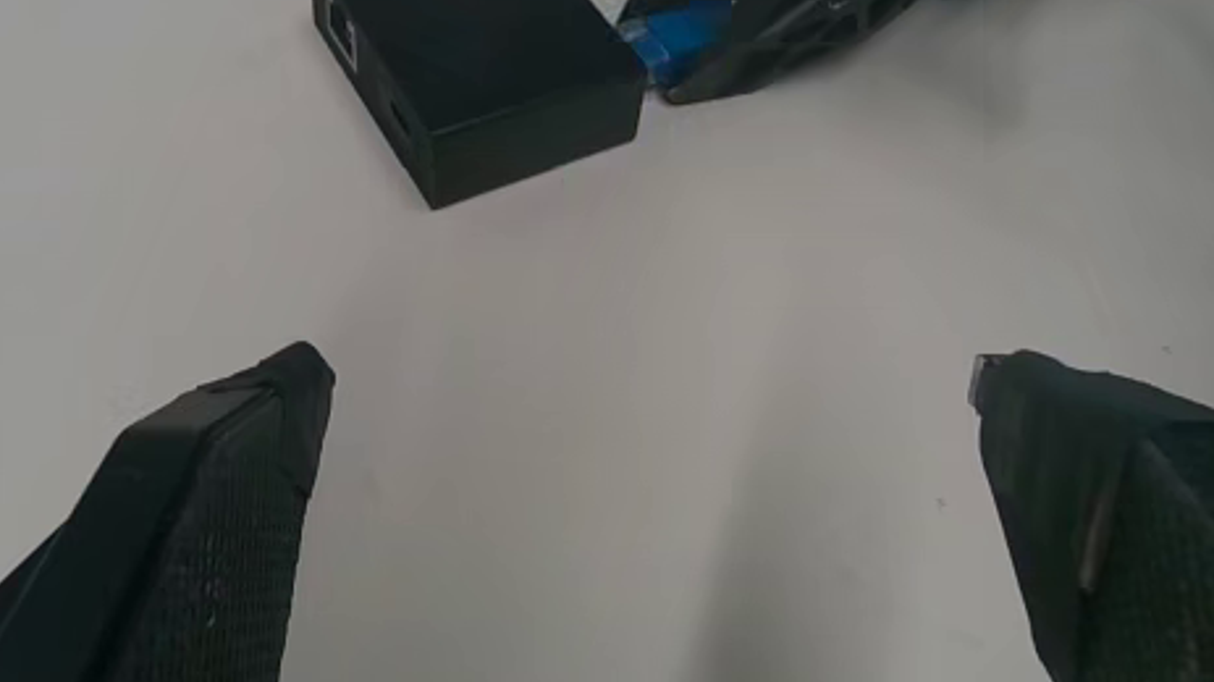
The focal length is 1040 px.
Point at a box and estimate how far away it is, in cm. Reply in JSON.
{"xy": [478, 48], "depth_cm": 18.9}
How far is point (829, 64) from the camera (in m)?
0.214
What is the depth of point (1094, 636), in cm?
7.9
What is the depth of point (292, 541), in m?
0.093
